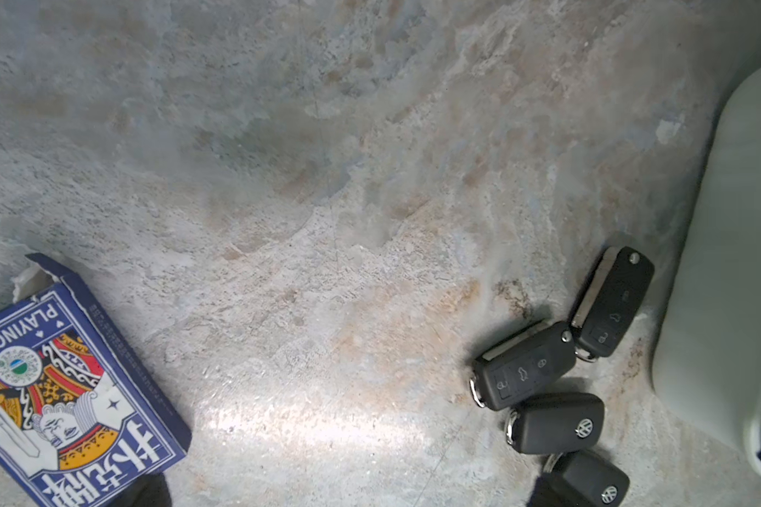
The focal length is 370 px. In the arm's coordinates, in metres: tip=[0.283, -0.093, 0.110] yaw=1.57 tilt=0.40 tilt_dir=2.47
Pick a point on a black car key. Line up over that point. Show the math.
Black car key: pixel (533, 358)
Spot straight below the gripper: (296, 352)
Offset right in the picture ≈ 0.133 m
Offset up in the picture ≈ -0.010 m
Picture right, in the arm's axes = (cos(yaw), sin(yaw)) = (cos(1.57), sin(1.57)) = (0.001, 1.000)
Picture up, in the arm's axes = (-sin(yaw), cos(yaw)) = (-1.000, 0.001)
Move = offset right × picture right + offset up × picture up = 0.133 × (0.001, 1.000) + (-0.010) × (-1.000, 0.001) = (0.010, 0.133) m
New position = tip + move = (0.283, -0.093) + (0.010, 0.133) = (0.293, 0.040) m
Distance to move = √(0.010² + 0.133²) = 0.133 m
Lined up before moving (within 0.02 m)? 0.133 ≥ 0.02, so no
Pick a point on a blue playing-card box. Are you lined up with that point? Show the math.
Blue playing-card box: pixel (43, 381)
Spot straight below the gripper: (296, 352)
Offset right in the picture ≈ -0.102 m
Offset up in the picture ≈ 0.005 m (measured in the arm's xy plane; from this camera angle, the point appears below the landing spot)
Picture right, in the arm's axes = (cos(yaw), sin(yaw)) = (cos(1.57), sin(1.57)) = (0.001, 1.000)
Picture up, in the arm's axes = (-sin(yaw), cos(yaw)) = (-1.000, 0.001)
Move = offset right × picture right + offset up × picture up = -0.102 × (0.001, 1.000) + 0.005 × (-1.000, 0.001) = (-0.005, -0.102) m
New position = tip + move = (0.283, -0.093) + (-0.005, -0.102) = (0.278, -0.195) m
Distance to move = √((-0.005)² + (-0.102)²) = 0.102 m
Lined up (within 0.02 m)? 0.102 ≥ 0.02, so no
